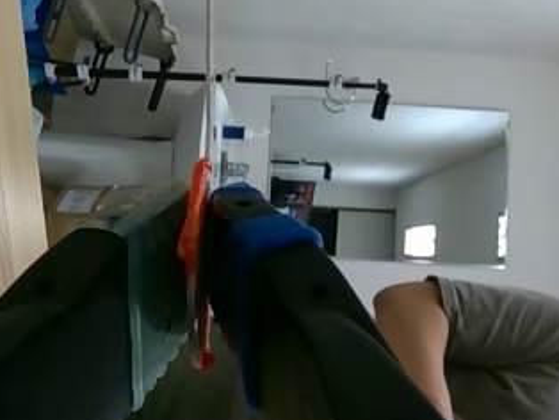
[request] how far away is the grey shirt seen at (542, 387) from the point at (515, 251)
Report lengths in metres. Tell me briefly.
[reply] Close to 1.79 m.
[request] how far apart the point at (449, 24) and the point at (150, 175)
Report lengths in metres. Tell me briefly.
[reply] I'd say 1.12 m.
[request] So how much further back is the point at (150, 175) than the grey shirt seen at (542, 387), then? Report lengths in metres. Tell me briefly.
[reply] Roughly 1.53 m farther from the camera.
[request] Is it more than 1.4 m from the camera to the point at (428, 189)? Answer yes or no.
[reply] yes
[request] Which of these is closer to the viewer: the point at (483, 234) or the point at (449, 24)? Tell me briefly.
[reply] It looks like the point at (449, 24) is nearer.
